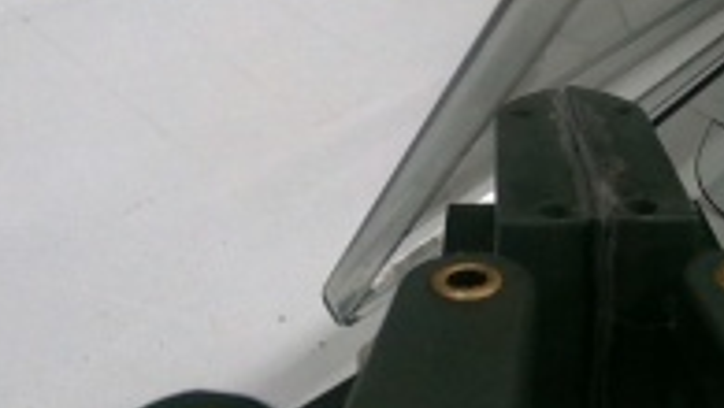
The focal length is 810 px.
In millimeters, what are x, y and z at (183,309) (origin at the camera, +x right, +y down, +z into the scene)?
(-36, 22, 177)

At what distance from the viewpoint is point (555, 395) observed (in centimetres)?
8.4

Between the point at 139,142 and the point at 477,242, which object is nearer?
the point at 477,242

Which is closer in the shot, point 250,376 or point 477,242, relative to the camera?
point 477,242

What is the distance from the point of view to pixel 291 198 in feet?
0.658

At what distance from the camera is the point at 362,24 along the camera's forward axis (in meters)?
0.253

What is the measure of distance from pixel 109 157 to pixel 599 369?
15.3 centimetres

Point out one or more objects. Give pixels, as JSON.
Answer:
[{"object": "raised lid", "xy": [607, 5]}]

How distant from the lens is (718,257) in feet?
0.249

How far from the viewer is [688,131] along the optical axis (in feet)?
0.736

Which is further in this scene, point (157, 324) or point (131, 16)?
point (131, 16)

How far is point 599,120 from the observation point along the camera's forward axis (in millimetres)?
105

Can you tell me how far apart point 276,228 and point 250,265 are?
12 mm

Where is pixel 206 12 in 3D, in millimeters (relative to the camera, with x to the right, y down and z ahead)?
(-45, -57, 251)

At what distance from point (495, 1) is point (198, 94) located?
10.7 centimetres

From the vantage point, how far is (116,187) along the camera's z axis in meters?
0.201

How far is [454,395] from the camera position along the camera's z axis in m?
0.062

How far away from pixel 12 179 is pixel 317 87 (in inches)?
3.05
